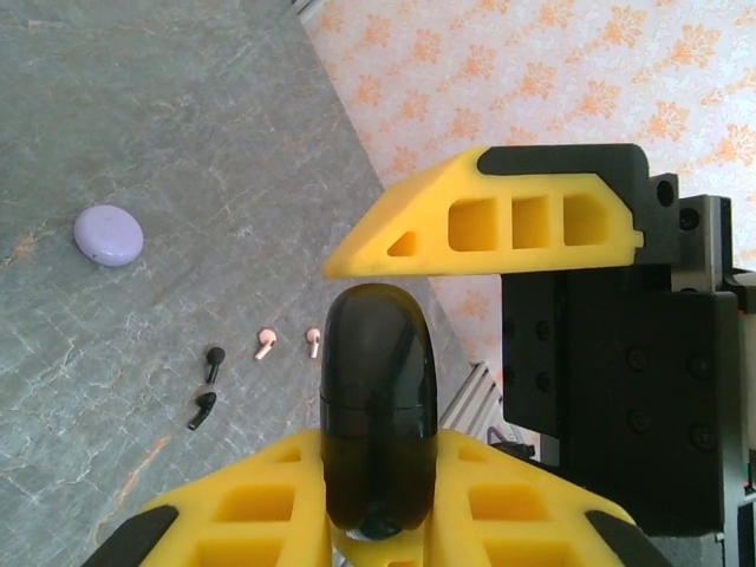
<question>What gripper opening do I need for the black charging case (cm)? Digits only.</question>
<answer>1.9</answer>
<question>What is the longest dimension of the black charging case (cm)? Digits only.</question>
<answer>4.3</answer>
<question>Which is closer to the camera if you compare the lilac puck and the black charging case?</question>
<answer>black charging case</answer>
